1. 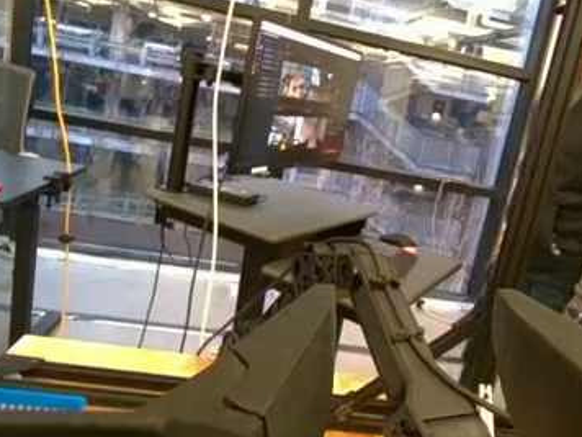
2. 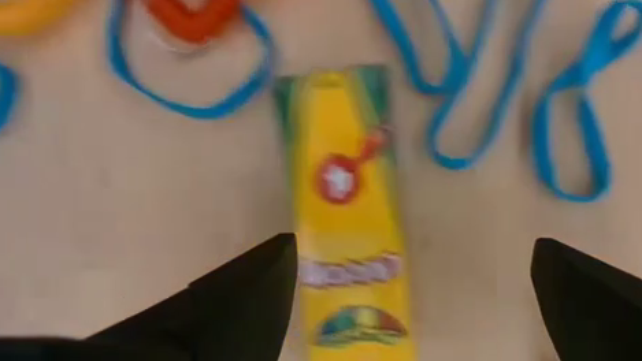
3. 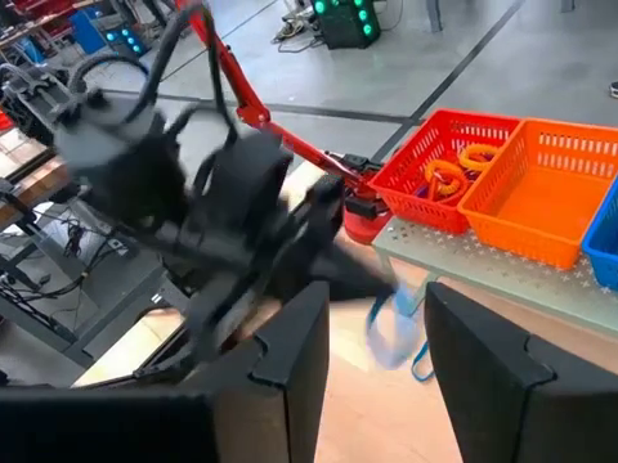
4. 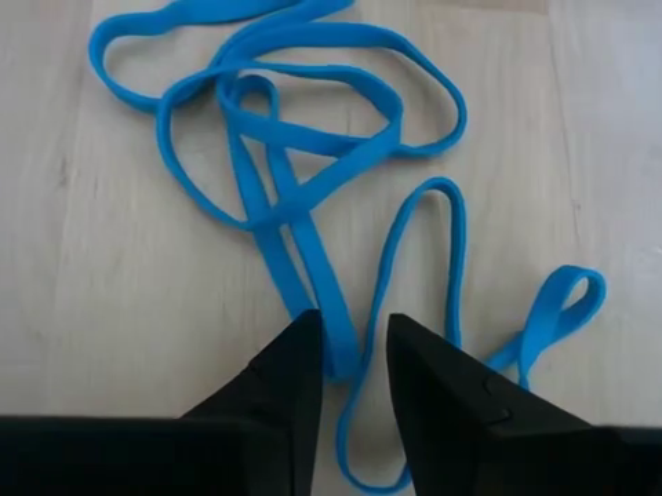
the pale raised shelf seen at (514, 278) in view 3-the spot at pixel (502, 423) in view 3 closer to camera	spot at pixel (502, 423) in view 3
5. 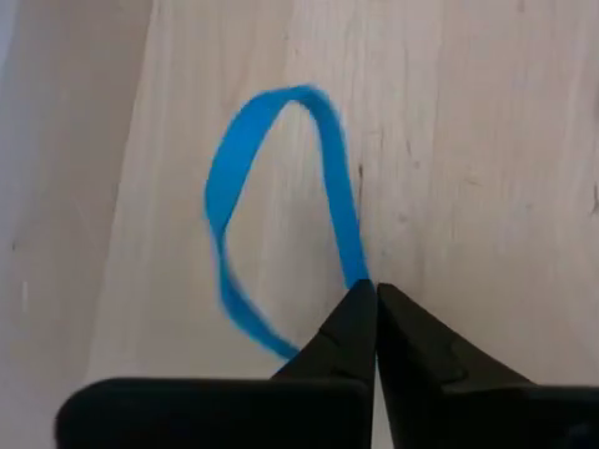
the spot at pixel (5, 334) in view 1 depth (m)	2.35
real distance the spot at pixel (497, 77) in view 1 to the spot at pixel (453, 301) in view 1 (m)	1.29
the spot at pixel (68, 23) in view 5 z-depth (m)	0.13
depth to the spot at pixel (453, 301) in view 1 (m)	2.89
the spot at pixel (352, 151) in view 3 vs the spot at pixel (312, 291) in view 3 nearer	spot at pixel (312, 291) in view 3
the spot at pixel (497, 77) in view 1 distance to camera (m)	2.85
